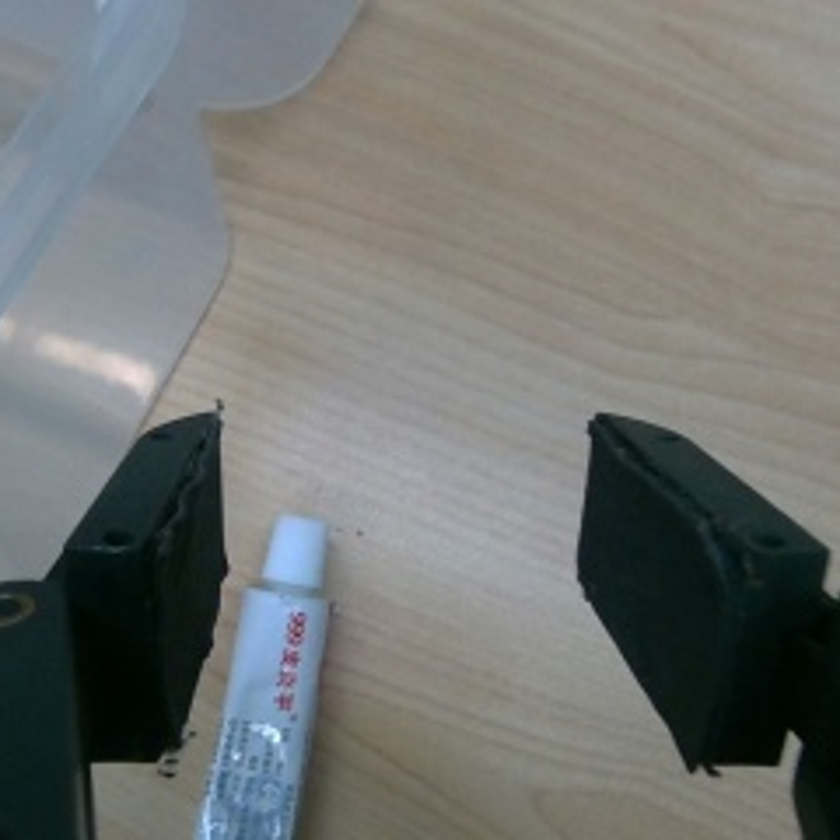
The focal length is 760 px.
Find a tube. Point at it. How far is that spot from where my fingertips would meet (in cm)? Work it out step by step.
Where the fingertips would meet: at (398, 463), depth ≈ 11.2 cm
Tube: at (271, 701), depth ≈ 17.1 cm
Forward = object depth - fingertip depth = 17.1 - 11.2 = 5.9 cm
Right of the fingertips ≈ -2.4 cm
Down from the fingertips ≈ 5.7 cm
Total distance = √(forward² + right² + down²) = √(5.9² + (-2.4)² + 5.7²) = 8.5 cm
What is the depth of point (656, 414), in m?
0.204
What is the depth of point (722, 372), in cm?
20.7
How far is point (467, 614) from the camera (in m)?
0.191
